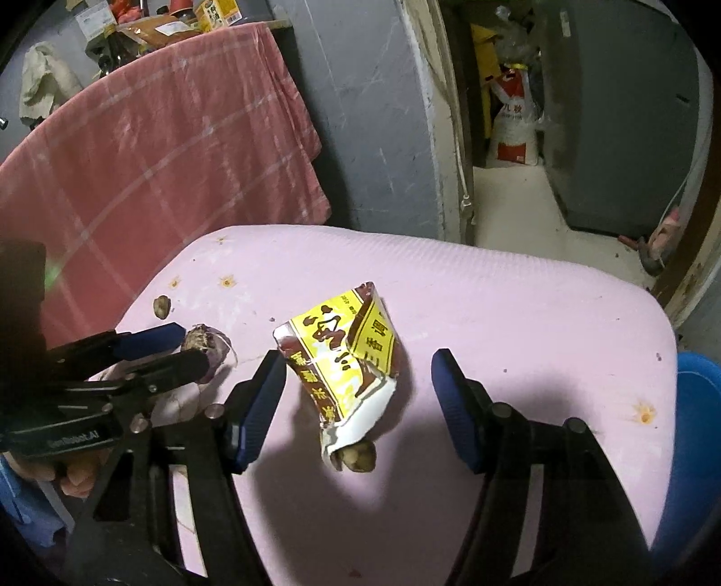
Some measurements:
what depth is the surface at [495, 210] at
about 930 millimeters
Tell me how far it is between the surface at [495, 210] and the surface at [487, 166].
about 389 millimeters
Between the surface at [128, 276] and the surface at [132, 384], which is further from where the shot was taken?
the surface at [128, 276]
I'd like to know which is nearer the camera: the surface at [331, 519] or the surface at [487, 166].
the surface at [331, 519]
